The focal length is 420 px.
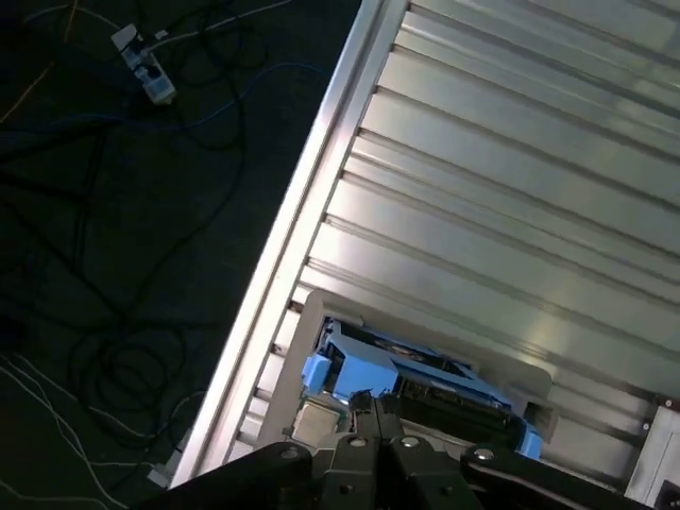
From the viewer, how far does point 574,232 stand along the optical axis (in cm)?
35.8

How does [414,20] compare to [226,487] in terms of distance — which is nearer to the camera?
[226,487]

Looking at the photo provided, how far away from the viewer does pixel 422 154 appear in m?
0.36

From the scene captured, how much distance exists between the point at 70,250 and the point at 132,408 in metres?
0.47

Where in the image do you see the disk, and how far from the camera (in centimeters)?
[421,372], 22.4 centimeters

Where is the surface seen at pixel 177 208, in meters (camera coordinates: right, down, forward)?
(-0.447, -0.142, 1.157)

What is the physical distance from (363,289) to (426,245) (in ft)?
0.21

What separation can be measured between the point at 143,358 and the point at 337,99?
1.05m

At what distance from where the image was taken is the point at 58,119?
1.15m

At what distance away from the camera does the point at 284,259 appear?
35.9 centimetres

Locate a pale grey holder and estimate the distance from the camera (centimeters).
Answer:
[458, 347], 35.1 centimeters

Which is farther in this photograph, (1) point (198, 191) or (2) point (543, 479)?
(1) point (198, 191)

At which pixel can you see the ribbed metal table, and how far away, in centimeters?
(510, 159), 35.9 centimeters

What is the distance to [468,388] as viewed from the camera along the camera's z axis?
0.741ft

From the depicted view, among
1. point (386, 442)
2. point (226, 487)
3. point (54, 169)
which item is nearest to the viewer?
point (226, 487)

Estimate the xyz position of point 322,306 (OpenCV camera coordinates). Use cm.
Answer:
(-1.4, 3.8, 34.7)

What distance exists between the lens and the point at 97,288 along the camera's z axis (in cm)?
114.2

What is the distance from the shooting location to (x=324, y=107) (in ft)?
1.17

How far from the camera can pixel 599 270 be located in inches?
14.09

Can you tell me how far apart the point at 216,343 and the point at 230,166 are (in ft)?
1.61
